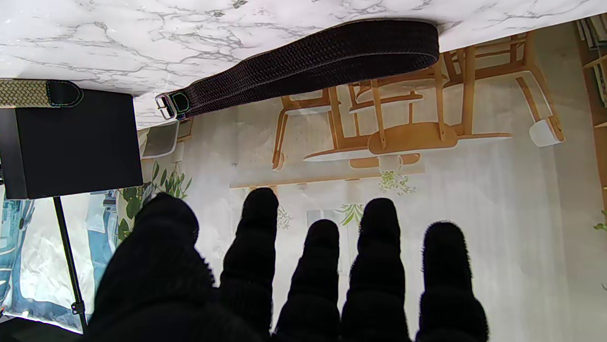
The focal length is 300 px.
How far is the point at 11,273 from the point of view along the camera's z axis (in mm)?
1846

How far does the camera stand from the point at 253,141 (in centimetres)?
79.0

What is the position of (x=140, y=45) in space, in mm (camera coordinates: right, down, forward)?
(-166, -127, 301)

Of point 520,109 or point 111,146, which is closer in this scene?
point 111,146

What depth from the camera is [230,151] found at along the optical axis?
0.82m

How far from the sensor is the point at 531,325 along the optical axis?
54.3cm

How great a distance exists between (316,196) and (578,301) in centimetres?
52.1

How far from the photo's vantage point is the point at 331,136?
27.58 inches

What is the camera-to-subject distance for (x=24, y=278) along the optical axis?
174.0 centimetres

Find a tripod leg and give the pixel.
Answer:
(70, 271)

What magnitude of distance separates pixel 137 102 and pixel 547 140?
754mm

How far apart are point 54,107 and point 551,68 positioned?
32.40 inches

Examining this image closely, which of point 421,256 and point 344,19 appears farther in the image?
point 421,256

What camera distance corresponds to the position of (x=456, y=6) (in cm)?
28.4

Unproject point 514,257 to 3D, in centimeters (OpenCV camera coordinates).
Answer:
(39.9, 16.4, 55.9)

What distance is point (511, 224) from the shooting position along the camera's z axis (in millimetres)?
564

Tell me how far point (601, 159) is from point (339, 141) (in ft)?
1.58

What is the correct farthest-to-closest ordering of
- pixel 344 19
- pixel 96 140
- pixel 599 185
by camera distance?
pixel 599 185, pixel 96 140, pixel 344 19
